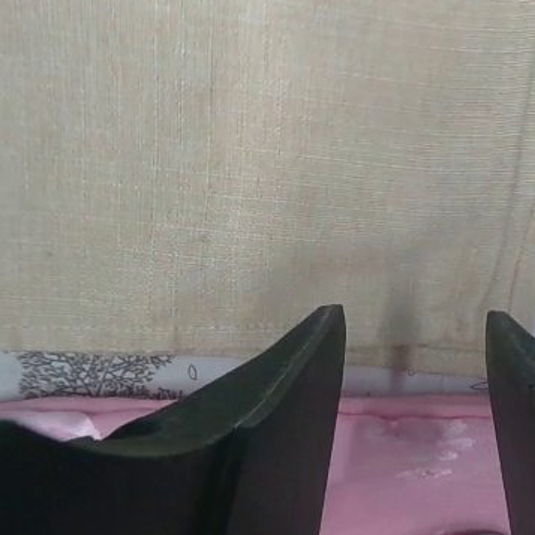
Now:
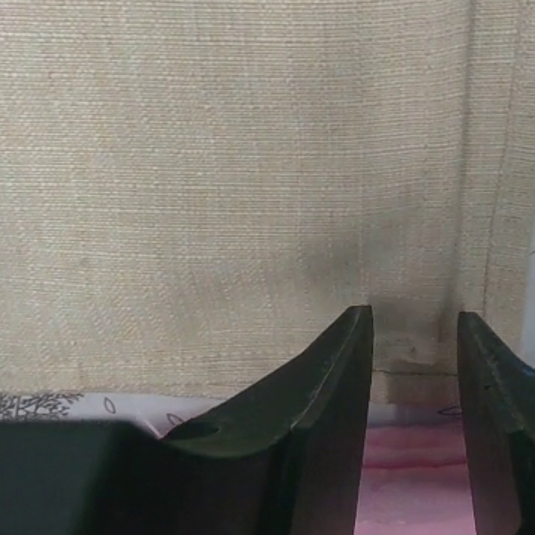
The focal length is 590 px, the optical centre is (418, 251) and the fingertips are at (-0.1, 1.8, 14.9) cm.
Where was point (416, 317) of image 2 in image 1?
[462, 303]
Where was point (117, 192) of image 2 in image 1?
[243, 183]
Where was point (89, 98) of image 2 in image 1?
[237, 107]
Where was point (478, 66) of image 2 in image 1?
[529, 116]
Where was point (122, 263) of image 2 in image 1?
[237, 240]
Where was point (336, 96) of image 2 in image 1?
[427, 126]
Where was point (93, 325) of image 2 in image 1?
[196, 294]
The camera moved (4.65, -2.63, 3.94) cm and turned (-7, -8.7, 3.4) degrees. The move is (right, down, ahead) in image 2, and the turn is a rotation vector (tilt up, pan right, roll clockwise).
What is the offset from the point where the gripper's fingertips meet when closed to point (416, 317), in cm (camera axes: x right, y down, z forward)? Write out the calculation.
In image 1: (462, 303)
Lens distortion: small
With the camera's turn undone = (462, 303) rotated by (7, 8.7, -3.4) degrees = (555, 226)
Disparity in x = 555 - 416 = 139 px
Pixels from centre = 555 - 418 = 137 px
Depth = (focal length * move right - pixels from centre * move ahead) / disparity = (590 * 4.65 - 137 * 3.94) / 139 = (2743.5 - 539.78) / 139 = 2203.72 / 139 = 15.9 cm
Right of the camera = (x - centre x) * depth / focal length = (416 - 418) * 15.9 / 590 = -0.1 cm
Down from the camera = (y - centre y) * depth / focal length = (317 - 251) * 15.9 / 590 = 1.8 cm
Offset = (right, down, depth) - fingertips = (-0.1, 1.8, 15.9) - (-0.1, 1.8, 14.9) = (0.0, 0.0, 1.0) cm
Would closing now pinch that exact spot? maybe
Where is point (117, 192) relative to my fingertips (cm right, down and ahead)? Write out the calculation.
In image 1: (243, 183)
Lens distortion: small
With the camera's turn undone = (243, 183) rotated by (7, 8.7, -3.4) degrees = (329, 120)
Disparity in x = 329 - 117 = 212 px
Pixels from centre = 329 - 418 = -89 px
Depth = (focal length * move right - pixels from centre * move ahead) / disparity = (590 * 4.65 - (-89) * 3.94) / 212 = (2743.5 - (-350.66)) / 212 = 3094.16 / 212 = 14.6 cm
Right of the camera = (x - centre x) * depth / focal length = (117 - 418) * 14.6 / 590 = -7.4 cm
Down from the camera = (y - centre y) * depth / focal length = (192 - 251) * 14.6 / 590 = -1.5 cm
Offset = (right, down, depth) - fingertips = (-7.4, -1.5, 14.6) - (-0.1, 1.8, 14.9) = (-7.3, -3.3, -0.3) cm
Would closing now pinch that exact spot? no
